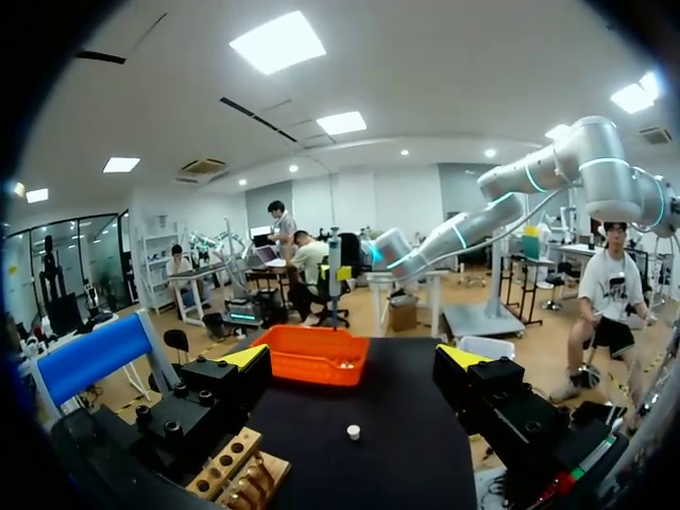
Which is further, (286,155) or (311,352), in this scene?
(286,155)

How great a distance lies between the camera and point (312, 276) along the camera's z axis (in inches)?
93.85

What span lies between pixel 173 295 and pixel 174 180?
233.8 centimetres

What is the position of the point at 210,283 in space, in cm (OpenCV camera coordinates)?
(-331.5, 42.1, 462.0)

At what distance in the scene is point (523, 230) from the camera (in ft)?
12.998

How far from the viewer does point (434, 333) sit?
1.825m

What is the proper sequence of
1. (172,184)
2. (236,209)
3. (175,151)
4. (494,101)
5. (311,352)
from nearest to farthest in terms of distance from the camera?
(311,352) → (494,101) → (175,151) → (172,184) → (236,209)

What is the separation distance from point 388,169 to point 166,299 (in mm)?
5665

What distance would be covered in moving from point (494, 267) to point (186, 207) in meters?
5.797

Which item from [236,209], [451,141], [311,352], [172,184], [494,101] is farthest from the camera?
[236,209]

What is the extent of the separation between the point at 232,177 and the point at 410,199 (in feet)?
13.269

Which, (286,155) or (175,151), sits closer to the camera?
(175,151)

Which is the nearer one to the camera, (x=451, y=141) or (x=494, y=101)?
(x=494, y=101)

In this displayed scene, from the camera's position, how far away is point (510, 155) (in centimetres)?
353.8

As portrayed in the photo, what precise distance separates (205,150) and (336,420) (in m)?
3.797

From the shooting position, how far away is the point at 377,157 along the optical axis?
4314mm

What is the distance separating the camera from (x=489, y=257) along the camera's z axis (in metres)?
3.542

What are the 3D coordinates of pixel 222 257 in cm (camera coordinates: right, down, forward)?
(-163.3, -9.9, 255.5)

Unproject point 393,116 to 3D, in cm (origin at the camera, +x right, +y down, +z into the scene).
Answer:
(59.4, -206.0, 258.8)

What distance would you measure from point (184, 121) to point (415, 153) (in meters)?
4.086

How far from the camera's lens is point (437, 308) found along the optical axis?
1.769m

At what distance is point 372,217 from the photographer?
5.078 metres

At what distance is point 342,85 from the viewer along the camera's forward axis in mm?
1785
